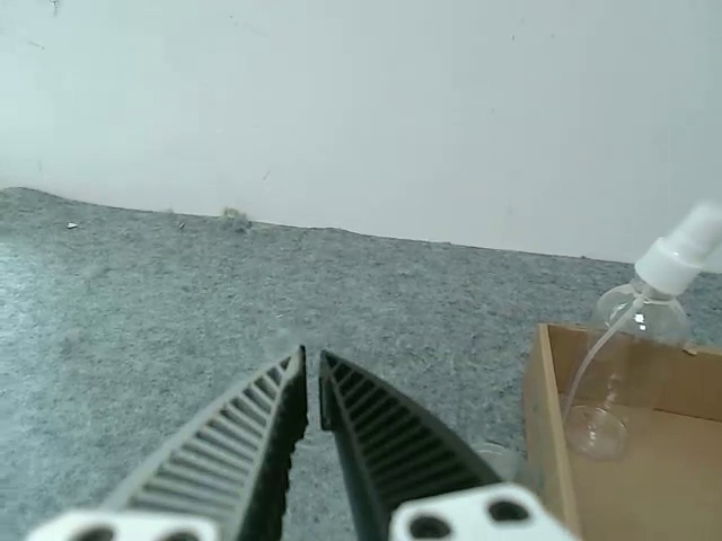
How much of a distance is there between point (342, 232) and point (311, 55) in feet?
0.526

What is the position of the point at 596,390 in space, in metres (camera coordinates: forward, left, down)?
(0.280, -0.130, 0.064)

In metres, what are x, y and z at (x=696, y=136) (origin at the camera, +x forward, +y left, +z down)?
(0.411, -0.272, -0.110)

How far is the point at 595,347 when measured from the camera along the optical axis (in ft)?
0.863

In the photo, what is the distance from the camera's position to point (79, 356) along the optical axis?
1.098 ft

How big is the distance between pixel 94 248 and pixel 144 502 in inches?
16.94

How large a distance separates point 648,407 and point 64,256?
1.469 ft

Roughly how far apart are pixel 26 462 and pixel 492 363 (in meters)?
0.279

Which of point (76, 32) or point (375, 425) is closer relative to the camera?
point (375, 425)

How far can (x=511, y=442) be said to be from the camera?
29.1 centimetres

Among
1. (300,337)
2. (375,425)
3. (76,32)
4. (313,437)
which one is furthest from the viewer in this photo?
(76,32)

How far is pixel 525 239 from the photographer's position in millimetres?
479

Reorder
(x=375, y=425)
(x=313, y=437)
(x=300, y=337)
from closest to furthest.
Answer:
(x=375, y=425)
(x=313, y=437)
(x=300, y=337)

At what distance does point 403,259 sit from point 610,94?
8.36 inches

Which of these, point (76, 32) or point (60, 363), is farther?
point (76, 32)

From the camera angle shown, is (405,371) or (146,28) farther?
(146,28)

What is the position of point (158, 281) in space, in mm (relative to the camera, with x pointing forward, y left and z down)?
(412, 162, 6)

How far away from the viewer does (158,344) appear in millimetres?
348

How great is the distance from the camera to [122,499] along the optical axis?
0.074 meters

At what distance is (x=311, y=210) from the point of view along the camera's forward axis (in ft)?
1.621

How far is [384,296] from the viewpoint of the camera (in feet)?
1.338

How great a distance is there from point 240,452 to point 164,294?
338 mm

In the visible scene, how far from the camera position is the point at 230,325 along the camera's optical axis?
0.369 meters
